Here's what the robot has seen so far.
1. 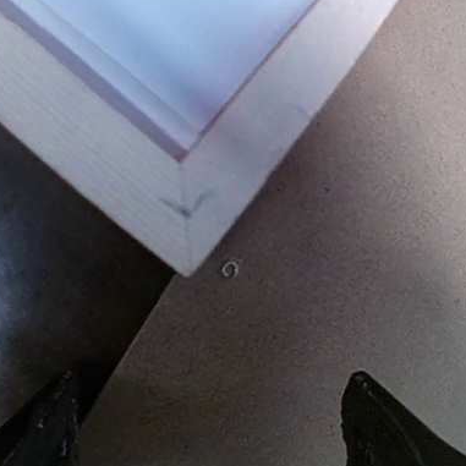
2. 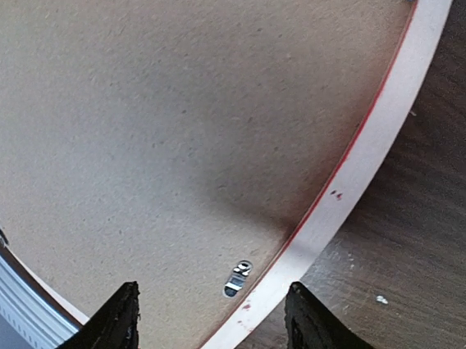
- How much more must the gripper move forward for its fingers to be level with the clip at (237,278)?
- 37 mm
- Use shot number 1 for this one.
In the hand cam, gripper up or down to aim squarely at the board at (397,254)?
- up
